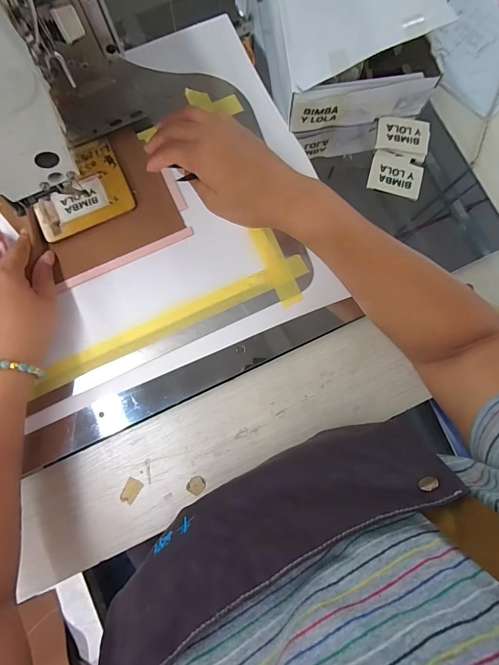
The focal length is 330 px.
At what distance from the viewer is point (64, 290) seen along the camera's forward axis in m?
0.36

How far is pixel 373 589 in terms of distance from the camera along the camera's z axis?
17.8 cm

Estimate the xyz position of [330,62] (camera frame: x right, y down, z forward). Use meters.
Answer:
(0.081, -0.267, 0.323)

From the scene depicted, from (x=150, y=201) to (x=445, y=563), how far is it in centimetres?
40.1

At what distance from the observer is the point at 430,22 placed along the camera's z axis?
0.30 metres

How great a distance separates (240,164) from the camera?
0.27m

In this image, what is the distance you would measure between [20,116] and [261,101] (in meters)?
0.27

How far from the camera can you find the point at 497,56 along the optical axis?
1.360ft

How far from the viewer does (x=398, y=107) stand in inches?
14.50

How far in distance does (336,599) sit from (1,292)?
352 millimetres

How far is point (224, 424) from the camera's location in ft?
1.18

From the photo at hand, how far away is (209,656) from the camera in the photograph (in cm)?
18.2

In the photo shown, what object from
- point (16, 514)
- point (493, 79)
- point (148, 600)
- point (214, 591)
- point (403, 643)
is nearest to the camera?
point (403, 643)

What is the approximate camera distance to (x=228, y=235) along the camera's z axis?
14.36 inches

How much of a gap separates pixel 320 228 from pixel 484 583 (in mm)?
256

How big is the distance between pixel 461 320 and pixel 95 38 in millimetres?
454

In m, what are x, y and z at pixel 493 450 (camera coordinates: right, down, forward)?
(0.174, 0.084, 0.233)

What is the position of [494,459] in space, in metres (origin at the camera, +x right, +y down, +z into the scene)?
(0.173, 0.090, 0.231)

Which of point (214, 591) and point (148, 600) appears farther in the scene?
point (148, 600)

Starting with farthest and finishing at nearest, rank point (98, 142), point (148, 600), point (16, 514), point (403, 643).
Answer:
point (98, 142) → point (16, 514) → point (148, 600) → point (403, 643)

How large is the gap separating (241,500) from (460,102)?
514 mm

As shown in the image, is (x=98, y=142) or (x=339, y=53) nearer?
(x=339, y=53)
